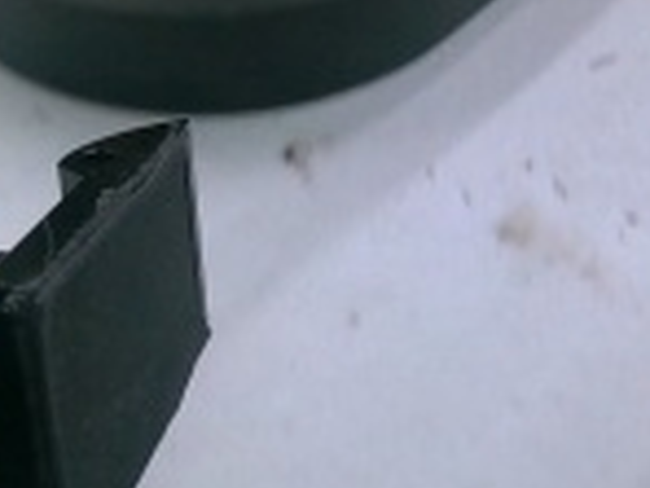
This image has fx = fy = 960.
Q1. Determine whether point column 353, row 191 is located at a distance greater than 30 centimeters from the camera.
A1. no

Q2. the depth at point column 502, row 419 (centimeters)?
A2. 17.5 centimeters

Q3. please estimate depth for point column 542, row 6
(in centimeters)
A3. 24.8 centimeters

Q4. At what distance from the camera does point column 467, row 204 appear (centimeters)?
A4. 20.6 centimeters

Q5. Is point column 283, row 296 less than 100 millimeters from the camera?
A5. no

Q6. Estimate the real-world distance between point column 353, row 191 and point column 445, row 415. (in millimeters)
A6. 56 millimeters

